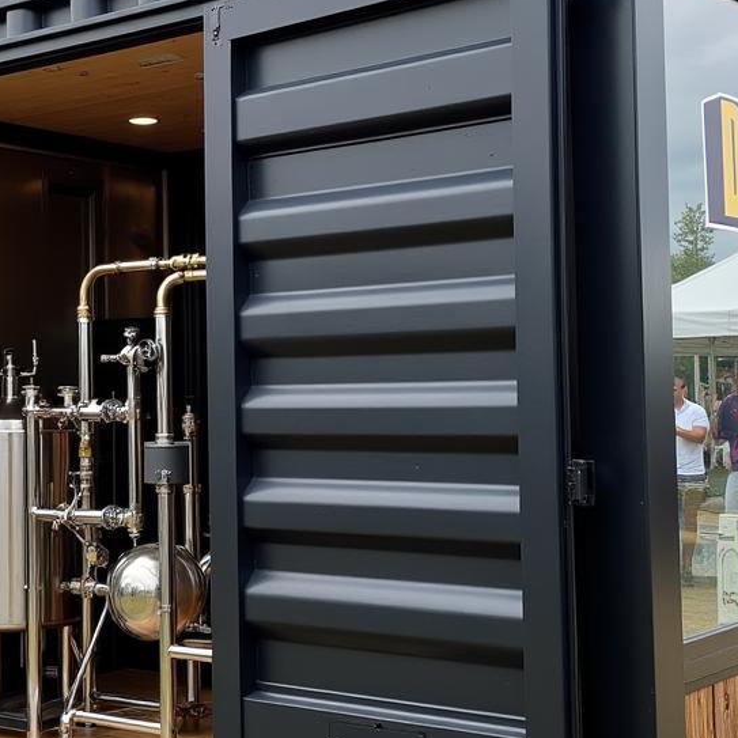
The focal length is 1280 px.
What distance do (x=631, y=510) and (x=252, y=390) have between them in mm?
1019

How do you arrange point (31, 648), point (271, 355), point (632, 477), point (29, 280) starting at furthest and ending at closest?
1. point (29, 280)
2. point (31, 648)
3. point (271, 355)
4. point (632, 477)

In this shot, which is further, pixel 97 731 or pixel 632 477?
pixel 97 731

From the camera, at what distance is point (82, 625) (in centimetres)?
522

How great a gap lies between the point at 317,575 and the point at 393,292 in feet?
2.35

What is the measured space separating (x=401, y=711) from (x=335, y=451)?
627mm

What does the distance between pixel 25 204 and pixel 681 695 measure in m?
4.04

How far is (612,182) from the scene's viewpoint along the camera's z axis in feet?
9.12

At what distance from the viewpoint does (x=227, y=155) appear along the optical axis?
325 centimetres

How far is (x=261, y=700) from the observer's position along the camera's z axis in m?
3.15

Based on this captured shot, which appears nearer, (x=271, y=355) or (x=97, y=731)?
(x=271, y=355)

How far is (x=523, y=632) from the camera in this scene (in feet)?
9.05

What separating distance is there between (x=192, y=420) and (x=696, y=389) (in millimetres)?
2532

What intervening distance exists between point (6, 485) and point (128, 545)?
3.47 ft

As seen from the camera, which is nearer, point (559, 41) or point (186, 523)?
point (559, 41)

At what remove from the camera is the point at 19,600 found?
4931 millimetres

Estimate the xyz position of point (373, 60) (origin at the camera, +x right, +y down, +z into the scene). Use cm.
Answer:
(1, -74, 305)

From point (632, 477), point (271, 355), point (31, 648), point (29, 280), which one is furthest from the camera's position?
point (29, 280)

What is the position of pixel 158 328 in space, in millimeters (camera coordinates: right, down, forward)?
(-752, -145, 4507)

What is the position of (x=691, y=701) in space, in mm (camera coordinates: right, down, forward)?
(754, 784, 3064)

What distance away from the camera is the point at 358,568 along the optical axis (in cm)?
304

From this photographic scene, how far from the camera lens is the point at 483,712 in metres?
2.85

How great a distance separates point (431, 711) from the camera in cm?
293
